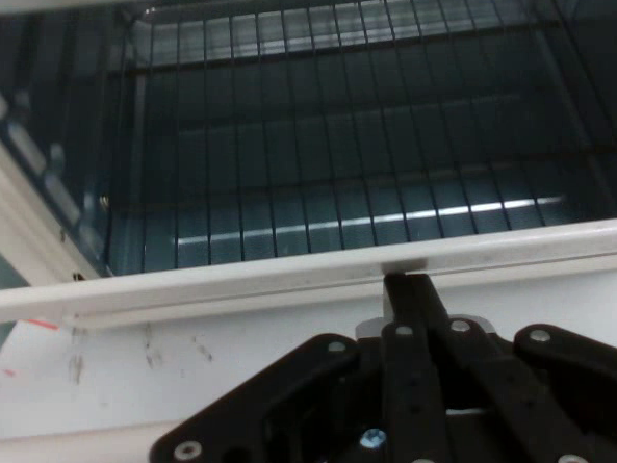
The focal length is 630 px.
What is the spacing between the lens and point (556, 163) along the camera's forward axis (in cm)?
47.9

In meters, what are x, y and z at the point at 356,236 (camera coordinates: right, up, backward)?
(0.035, -0.004, -0.459)

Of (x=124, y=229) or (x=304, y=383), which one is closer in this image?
(x=304, y=383)

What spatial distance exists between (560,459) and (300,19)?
1.751 feet

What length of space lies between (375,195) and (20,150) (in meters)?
0.249

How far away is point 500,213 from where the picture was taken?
0.459 meters

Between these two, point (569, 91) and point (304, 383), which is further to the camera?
point (569, 91)

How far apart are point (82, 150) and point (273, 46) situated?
0.721 ft

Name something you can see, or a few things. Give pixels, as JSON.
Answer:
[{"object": "wire rack", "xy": [344, 195]}]

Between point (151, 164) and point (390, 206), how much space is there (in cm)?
19.2

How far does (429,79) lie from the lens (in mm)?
535

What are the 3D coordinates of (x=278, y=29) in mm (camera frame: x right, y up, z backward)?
(-27, 183, -573)

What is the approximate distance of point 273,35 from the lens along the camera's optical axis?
570 millimetres

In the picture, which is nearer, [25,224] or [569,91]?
[25,224]

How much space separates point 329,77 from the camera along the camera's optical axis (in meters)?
0.545

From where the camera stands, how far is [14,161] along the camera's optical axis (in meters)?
0.316

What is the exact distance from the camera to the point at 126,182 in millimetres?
477

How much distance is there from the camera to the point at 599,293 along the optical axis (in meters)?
0.383
